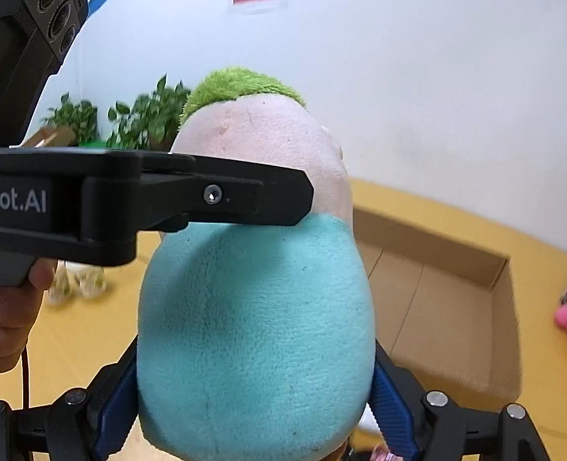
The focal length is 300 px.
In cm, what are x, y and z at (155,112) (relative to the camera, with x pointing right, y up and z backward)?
(-51.2, 49.4, -109.3)

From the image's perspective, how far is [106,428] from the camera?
58 millimetres

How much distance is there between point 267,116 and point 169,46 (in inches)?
56.42

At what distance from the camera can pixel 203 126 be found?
112 millimetres

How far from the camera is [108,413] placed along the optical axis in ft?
0.202

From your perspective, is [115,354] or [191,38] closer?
[115,354]

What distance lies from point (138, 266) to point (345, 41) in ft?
3.009

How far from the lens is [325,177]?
10.8 centimetres

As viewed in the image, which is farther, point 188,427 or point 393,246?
point 393,246

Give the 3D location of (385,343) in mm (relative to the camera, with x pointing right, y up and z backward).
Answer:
(152, -162, -402)

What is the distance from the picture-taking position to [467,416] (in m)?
0.063

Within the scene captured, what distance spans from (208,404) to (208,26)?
4.462ft

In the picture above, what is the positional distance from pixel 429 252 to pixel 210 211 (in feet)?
1.791

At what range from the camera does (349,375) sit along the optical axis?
0.084 metres

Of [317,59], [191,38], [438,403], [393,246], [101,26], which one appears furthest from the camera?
[101,26]

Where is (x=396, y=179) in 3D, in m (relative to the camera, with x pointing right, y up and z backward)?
(0.388, 0.175, -0.975)

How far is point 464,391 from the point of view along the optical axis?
0.321 m

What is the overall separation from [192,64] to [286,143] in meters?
1.319

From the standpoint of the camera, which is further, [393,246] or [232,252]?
[393,246]

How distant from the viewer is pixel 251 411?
2.97 inches

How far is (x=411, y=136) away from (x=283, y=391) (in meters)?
0.984

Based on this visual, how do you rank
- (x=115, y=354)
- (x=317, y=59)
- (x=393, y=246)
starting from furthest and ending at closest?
1. (x=317, y=59)
2. (x=393, y=246)
3. (x=115, y=354)

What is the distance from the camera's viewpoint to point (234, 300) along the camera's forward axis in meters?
0.087
